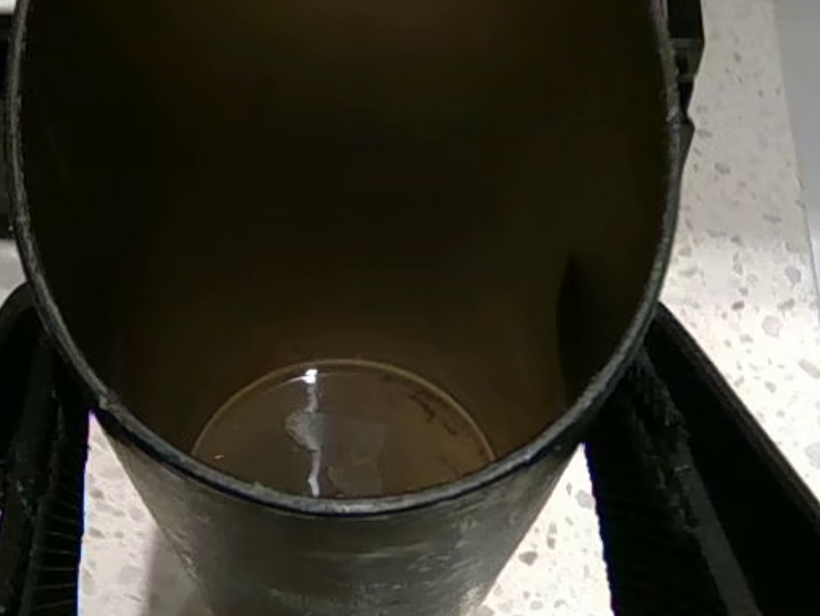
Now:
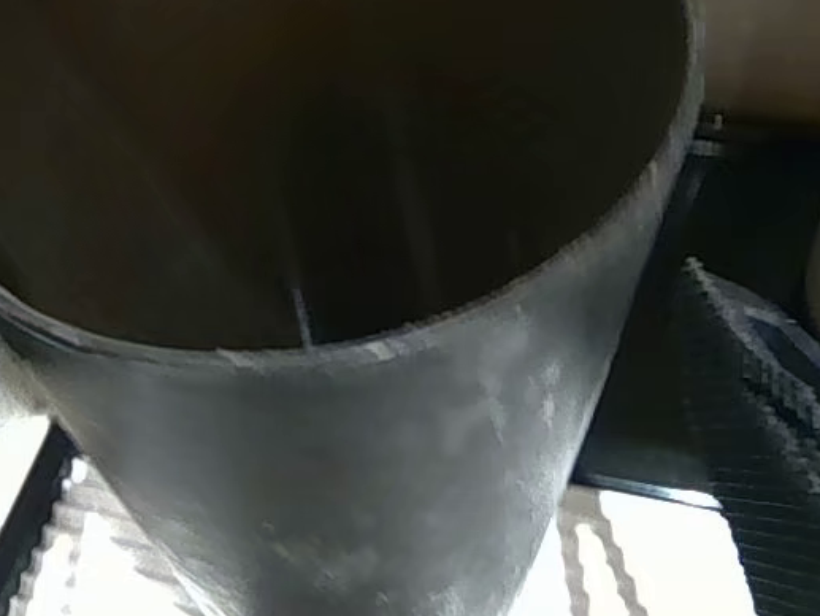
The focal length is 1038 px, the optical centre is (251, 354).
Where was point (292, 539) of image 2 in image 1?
on the gripper
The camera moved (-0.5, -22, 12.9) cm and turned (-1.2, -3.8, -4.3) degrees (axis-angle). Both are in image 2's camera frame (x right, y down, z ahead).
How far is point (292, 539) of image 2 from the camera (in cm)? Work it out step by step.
In image 1: it moves with the camera, so can't triangulate
Depth ≈ 10.4 cm
